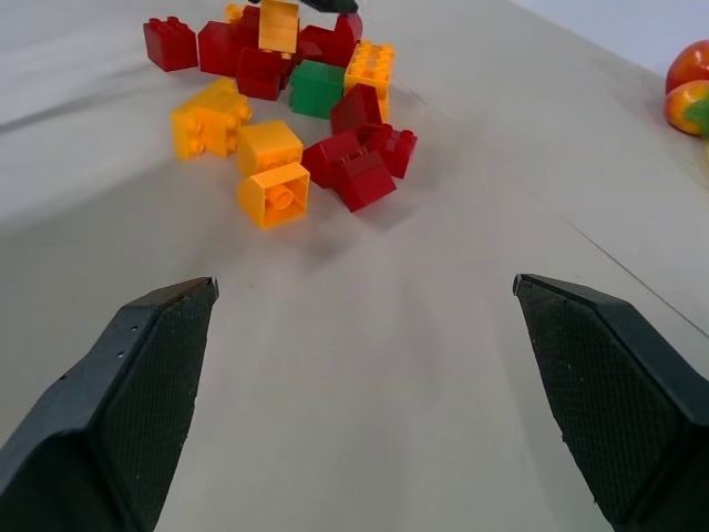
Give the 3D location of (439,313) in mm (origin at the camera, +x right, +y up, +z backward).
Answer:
(48, -26, -231)

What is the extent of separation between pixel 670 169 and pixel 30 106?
0.52m

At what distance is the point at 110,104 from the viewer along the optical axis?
308mm

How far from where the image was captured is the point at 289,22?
0.35 meters

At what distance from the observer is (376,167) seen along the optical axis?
0.883ft

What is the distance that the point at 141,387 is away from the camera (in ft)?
0.21

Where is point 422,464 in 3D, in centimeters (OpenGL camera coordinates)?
(3.0, -8.1, -17.5)

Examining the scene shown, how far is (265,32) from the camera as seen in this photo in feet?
1.13

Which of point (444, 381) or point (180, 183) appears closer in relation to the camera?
point (444, 381)

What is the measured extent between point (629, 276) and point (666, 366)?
25.6 centimetres

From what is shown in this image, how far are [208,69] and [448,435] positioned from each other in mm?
320

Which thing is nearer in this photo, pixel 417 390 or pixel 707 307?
pixel 417 390

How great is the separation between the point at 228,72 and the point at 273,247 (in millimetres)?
185

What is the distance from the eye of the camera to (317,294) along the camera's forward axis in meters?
0.23

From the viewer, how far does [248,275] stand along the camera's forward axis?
0.748 ft

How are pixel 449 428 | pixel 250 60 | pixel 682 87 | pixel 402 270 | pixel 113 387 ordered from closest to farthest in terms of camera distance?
pixel 113 387
pixel 449 428
pixel 402 270
pixel 250 60
pixel 682 87

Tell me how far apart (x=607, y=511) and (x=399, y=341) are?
0.15m

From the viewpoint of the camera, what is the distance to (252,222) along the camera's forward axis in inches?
9.96

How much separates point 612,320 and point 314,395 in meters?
0.14

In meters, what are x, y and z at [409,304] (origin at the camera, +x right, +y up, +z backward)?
(0.032, -0.021, -0.232)

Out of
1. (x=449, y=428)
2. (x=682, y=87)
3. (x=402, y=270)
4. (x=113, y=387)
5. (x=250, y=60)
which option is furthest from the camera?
(x=682, y=87)

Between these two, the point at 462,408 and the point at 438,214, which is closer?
the point at 462,408

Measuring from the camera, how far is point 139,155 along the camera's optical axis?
27.4 centimetres
